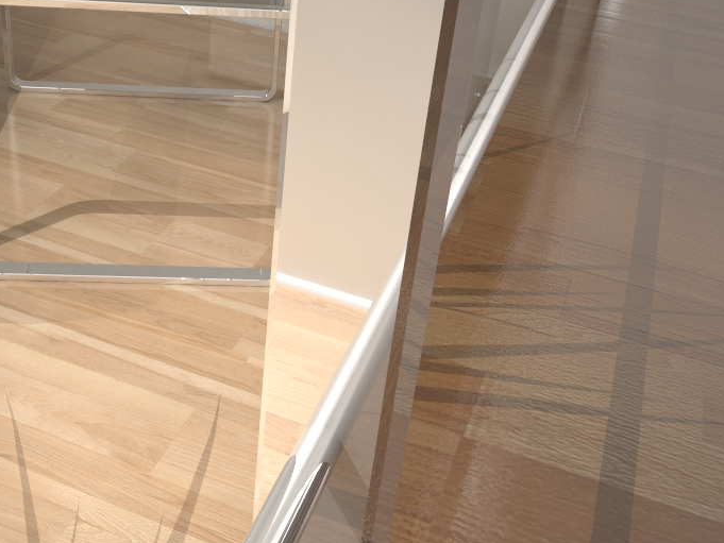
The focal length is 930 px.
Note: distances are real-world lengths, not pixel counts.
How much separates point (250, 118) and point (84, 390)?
0.67 metres

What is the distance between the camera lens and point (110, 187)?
1329 mm

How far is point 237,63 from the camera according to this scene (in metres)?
1.72

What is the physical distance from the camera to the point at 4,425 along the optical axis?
0.96m

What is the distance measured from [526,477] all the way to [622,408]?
0.06 meters

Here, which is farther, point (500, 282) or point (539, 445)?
point (500, 282)

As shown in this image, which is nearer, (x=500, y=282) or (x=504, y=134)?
(x=500, y=282)

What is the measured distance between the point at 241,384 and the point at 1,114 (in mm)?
727

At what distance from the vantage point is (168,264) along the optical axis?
1.20 metres

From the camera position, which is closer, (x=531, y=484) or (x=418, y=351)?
(x=418, y=351)

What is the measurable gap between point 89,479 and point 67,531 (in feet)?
0.20

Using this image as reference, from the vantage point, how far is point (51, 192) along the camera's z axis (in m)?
1.30

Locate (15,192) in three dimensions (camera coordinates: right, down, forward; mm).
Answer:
(-491, -109, 1291)

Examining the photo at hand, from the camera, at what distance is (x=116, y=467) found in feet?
3.06

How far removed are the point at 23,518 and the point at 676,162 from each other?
65 cm

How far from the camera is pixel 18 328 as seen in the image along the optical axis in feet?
3.51

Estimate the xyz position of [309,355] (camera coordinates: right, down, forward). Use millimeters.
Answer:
(-11, 17, 203)

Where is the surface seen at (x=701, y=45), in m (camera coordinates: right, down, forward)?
(0.28, -0.19, 0.77)

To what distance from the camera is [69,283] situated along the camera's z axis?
1145mm

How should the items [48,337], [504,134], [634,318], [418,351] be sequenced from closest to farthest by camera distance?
[418,351] → [634,318] → [504,134] → [48,337]

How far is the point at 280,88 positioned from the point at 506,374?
1.30 metres

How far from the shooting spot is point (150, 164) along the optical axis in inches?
54.8

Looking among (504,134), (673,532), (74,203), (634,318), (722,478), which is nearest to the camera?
(673,532)
